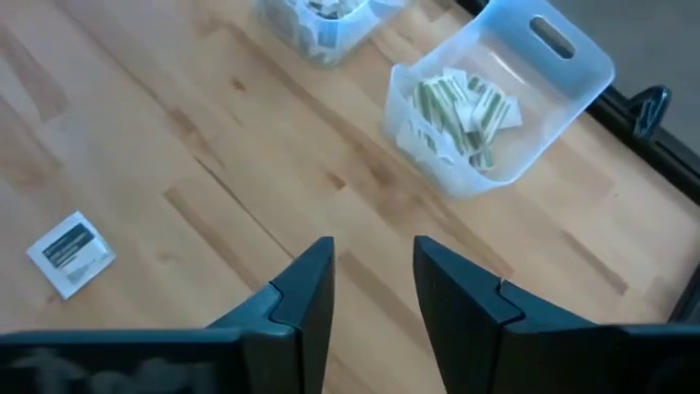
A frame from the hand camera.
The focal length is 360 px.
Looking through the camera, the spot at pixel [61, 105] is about 13.3 inches away.
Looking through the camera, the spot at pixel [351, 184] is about 13.8 inches away.
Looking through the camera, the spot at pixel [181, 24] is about 15.0 inches away.
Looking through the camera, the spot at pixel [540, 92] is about 16.1 inches away.
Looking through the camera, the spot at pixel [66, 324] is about 11.2 inches away.
